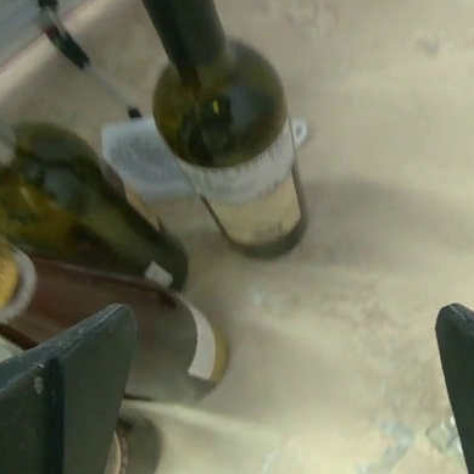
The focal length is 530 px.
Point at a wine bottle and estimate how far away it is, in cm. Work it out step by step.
Position in the image: (218, 99)
Edges: (154, 117), (283, 91)
Span in pixels = √((283 - 154)² + (117 - 91)²) = 132 px
Real span ≈ 6.9 cm
Distance from the camera = focal length × real span / span in pixels = 530 × 6.9 / 132 = 27.7 cm
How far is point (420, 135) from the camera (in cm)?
47.4
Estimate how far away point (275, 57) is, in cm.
51.6
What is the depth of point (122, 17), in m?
0.551
